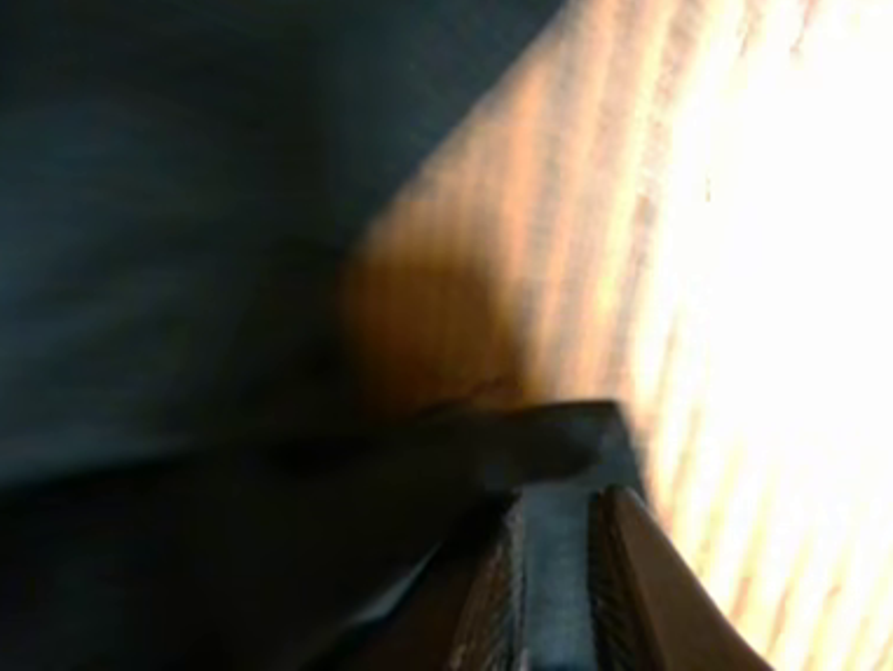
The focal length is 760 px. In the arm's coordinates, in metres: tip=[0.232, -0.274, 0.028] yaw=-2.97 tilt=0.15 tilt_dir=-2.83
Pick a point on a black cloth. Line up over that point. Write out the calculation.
Black cloth: pixel (167, 29)
Going straight down, the gripper lands at: (524, 381)
Error right in the image ≈ -0.046 m
Error up in the image ≈ 0.056 m
Image right, in the arm's axes = (cos(yaw), sin(yaw)) = (cos(-2.97), sin(-2.97)) = (-0.985, -0.171)
Image up, in the arm's axes = (-sin(yaw), cos(yaw)) = (0.171, -0.985)
Move = error right * image right + error up * image up = -0.046 * (-0.985, -0.171) + 0.056 * (0.171, -0.985) = (0.055, -0.047) m
Goal = tip + move = (0.232, -0.274) + (0.055, -0.047) = (0.287, -0.321) m
Length of the move = sqrt(0.055^2 + (-0.047)^2) = 0.072 m
Already lined up (within 0.02 m)? 0.072 >= 0.02, so no
